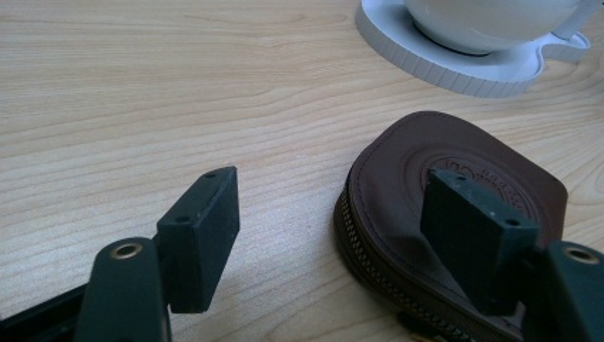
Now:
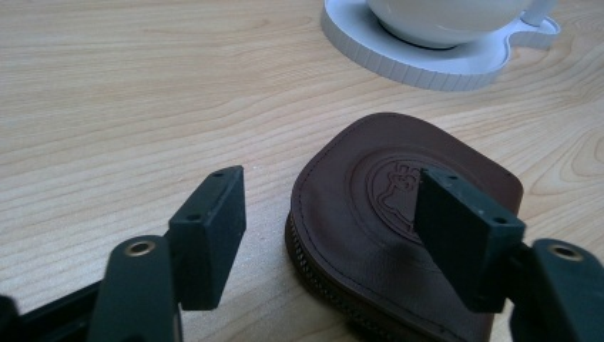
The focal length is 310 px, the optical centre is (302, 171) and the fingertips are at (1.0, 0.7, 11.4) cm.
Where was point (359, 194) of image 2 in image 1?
[414, 187]
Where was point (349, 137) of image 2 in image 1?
[399, 132]
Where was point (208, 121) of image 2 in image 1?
[251, 108]
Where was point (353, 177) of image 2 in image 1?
[407, 170]
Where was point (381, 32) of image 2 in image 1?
[416, 34]
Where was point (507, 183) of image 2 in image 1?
[552, 187]
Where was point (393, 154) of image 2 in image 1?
[443, 151]
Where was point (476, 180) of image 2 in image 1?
[524, 182]
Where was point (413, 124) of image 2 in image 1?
[459, 124]
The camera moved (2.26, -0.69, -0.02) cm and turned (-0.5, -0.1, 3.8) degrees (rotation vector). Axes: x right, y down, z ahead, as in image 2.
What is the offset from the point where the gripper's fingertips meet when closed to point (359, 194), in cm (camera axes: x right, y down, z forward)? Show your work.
In image 1: (414, 187)
Lens distortion: small
Corrected for the turn = (414, 187) rotated by (0.5, 0.1, -3.8) degrees = (415, 177)
Parallax in x = 415 - 359 = 56 px
Pixels from centre = 415 - 302 = 113 px
Depth = (focal length · move right - pixels from centre · move ahead) / parallax = (310 · 2.26 - 113 · (-0.02)) / 56 = (700.6 - (-2.26)) / 56 = 702.86 / 56 = 12.6 cm
Right of the camera = (x - centre x) · depth / focal length = (359 - 302) · 12.6 / 310 = 2.3 cm
Down from the camera = (y - centre y) · depth / focal length = (194 - 171) · 12.6 / 310 = 0.9 cm
Offset = (right, down, depth) - fingertips = (2.3, 0.9, 12.6) - (1.0, 0.7, 11.4) = (1.3, 0.2, 1.2) cm
Between the fingers? maybe
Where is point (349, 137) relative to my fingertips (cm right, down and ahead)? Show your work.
In image 1: (399, 132)
Lens distortion: small
Corrected for the turn = (399, 132) rotated by (0.5, 0.1, -3.8) degrees = (397, 123)
Parallax in x = 397 - 349 = 48 px
Pixels from centre = 397 - 302 = 95 px
Depth = (focal length · move right - pixels from centre · move ahead) / parallax = (310 · 2.26 - 95 · (-0.02)) / 48 = (700.6 - (-1.9)) / 48 = 702.5 / 48 = 14.6 cm
Right of the camera = (x - centre x) · depth / focal length = (349 - 302) · 14.6 / 310 = 2.2 cm
Down from the camera = (y - centre y) · depth / focal length = (137 - 171) · 14.6 / 310 = -1.6 cm
Offset = (right, down, depth) - fingertips = (2.2, -1.6, 14.6) - (1.0, 0.7, 11.4) = (1.2, -2.3, 3.2) cm
Between the fingers? no
